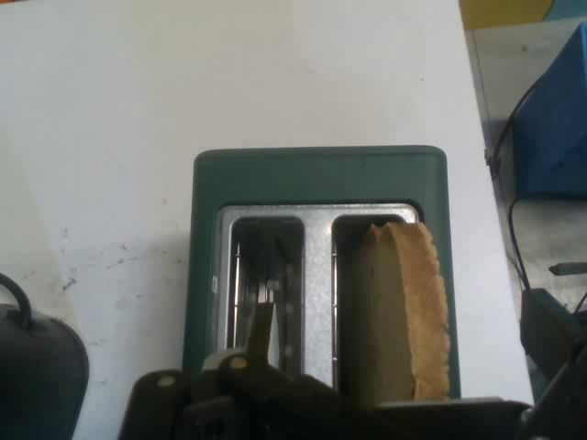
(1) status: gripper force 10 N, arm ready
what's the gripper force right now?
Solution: the gripper force is 10 N.
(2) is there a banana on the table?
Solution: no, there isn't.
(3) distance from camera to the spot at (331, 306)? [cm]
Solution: It's roughly 25.6 cm from the lens.
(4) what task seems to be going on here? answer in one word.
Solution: toasting
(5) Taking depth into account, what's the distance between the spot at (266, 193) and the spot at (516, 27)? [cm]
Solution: I get 99.7 cm.
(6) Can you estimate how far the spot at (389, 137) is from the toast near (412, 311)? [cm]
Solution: Roughly 26.5 cm in a straight line.
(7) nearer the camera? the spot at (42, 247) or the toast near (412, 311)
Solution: Looks like the toast near (412, 311).
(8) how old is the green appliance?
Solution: i can't tell its age from the photo.
